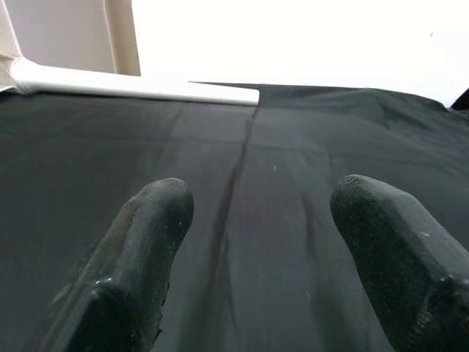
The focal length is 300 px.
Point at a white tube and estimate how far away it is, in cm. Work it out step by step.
Location: (33, 77)
Opposite edges: (11, 74), (230, 104)
Span in the image = √((230 − 11)² + (104 − 74)²) = 221 px
Real span ≈ 33.6 cm
Depth = focal length × real span / span in the image = 300 × 33.6 / 221 = 45.6 cm
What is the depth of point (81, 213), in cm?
22.4
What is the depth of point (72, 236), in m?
0.203
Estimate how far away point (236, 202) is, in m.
0.254
